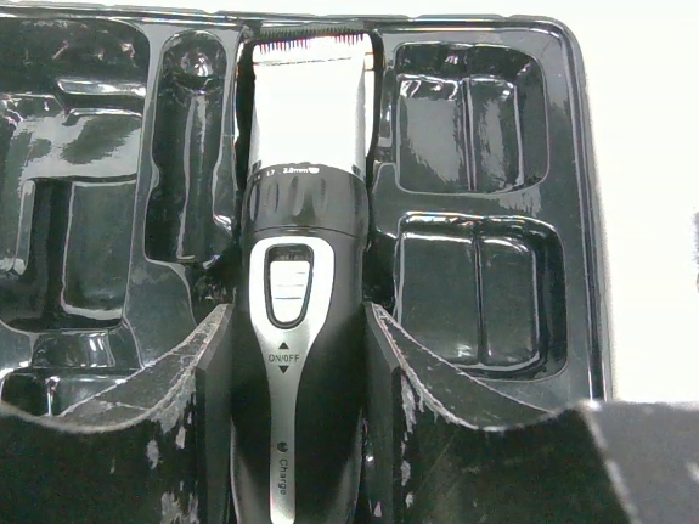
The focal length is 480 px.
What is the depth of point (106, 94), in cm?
19.7
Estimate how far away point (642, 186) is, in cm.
21.0
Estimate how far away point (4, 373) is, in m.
0.144
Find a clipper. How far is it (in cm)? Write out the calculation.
Location: (298, 403)
Edge pixels: (242, 286), (361, 289)
Apparent span = √((361 - 242)² + (289 - 286)²) = 119 px
Physical span ≈ 3.2 cm
Depth = focal length × physical span / apparent span = 480 × 3.2 / 119 = 12.9 cm
